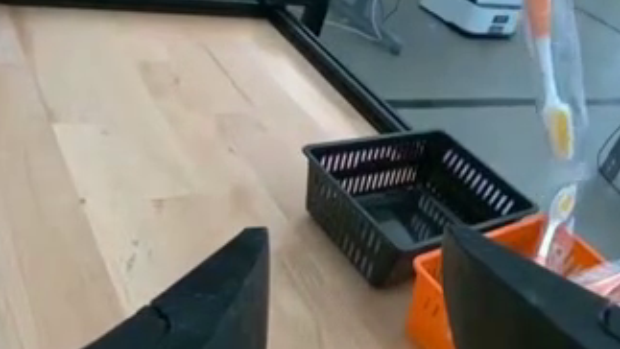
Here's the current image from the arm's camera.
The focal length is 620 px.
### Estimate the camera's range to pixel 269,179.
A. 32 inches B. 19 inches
B. 19 inches

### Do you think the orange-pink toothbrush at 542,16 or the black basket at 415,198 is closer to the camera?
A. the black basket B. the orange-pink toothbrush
B. the orange-pink toothbrush

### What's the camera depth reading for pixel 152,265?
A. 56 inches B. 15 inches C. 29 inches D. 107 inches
B. 15 inches

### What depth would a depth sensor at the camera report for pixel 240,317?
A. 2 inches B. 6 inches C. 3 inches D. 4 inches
C. 3 inches

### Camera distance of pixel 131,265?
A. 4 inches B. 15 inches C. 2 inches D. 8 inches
B. 15 inches

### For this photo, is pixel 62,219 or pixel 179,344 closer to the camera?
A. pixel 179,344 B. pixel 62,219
A. pixel 179,344

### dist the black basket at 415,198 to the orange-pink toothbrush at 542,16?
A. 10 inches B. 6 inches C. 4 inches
A. 10 inches

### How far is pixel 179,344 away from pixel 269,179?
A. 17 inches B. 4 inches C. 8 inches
A. 17 inches

